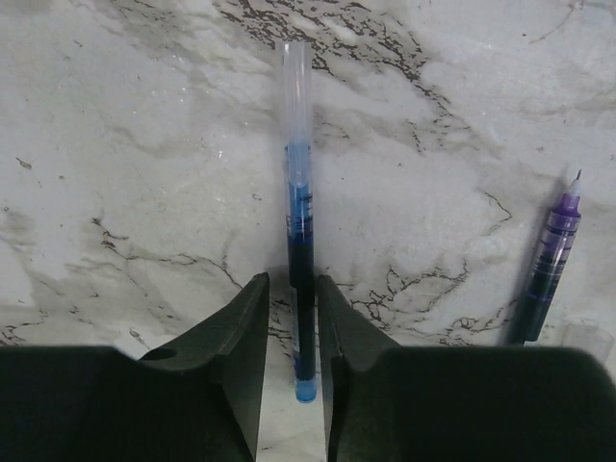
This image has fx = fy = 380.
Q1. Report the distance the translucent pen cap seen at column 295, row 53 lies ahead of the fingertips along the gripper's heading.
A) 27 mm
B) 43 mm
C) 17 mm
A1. B

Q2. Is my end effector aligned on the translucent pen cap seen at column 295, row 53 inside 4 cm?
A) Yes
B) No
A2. B

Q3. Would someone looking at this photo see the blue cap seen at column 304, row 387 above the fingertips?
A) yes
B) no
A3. B

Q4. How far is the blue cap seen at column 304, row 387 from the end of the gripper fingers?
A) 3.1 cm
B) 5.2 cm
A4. B

